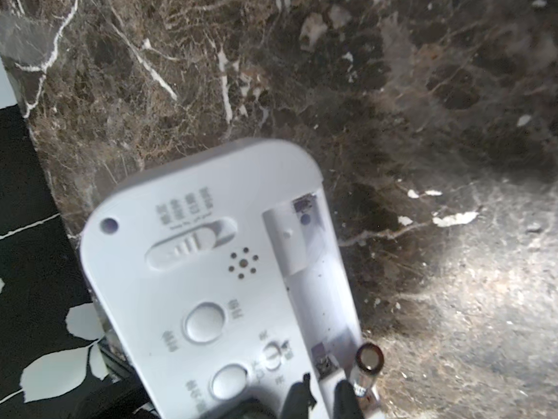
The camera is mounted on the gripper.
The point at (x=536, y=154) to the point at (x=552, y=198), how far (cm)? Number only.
1.6
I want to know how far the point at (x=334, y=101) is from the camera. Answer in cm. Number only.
15.5
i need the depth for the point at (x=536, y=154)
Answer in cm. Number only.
10.6
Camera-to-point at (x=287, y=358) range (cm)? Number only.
11.9
